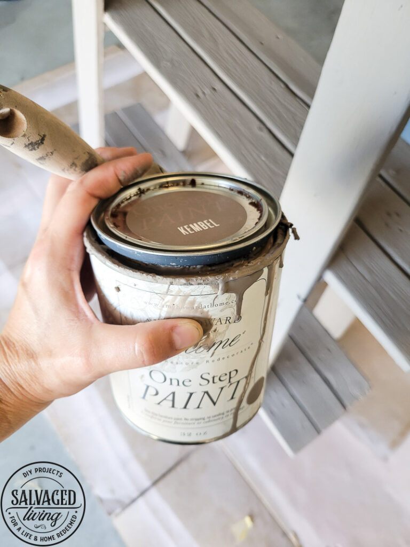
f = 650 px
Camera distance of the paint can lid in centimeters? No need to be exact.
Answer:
33 centimetres
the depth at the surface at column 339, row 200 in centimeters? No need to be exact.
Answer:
38 centimetres
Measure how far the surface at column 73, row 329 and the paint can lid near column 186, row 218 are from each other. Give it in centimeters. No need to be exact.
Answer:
9 centimetres
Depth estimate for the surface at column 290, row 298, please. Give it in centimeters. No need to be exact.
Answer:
46 centimetres
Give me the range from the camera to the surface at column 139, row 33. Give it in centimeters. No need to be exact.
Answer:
49 centimetres
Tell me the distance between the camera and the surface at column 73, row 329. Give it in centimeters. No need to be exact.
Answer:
35 centimetres
